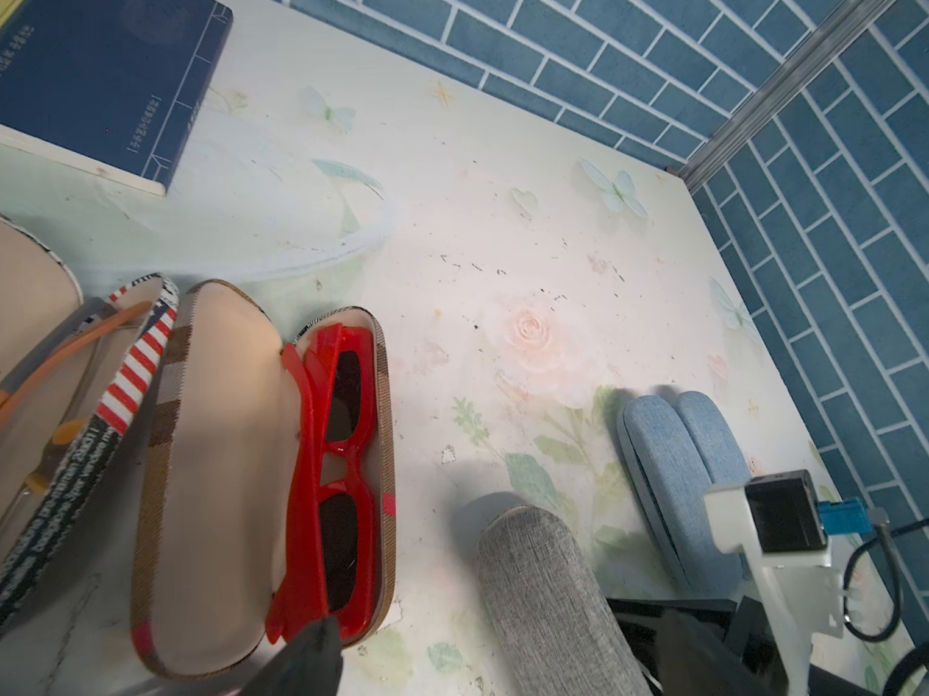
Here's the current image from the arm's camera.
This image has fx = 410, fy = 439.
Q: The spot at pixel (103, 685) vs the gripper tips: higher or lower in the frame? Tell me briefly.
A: The spot at pixel (103, 685) is lower in the frame.
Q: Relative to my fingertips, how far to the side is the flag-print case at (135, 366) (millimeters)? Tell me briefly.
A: Roughly 141 mm left.
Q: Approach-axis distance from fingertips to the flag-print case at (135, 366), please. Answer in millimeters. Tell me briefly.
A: Approximately 85 mm.
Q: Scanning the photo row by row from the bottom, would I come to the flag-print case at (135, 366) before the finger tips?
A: No.
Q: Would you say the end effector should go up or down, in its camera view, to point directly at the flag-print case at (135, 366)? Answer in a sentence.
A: Shift up.
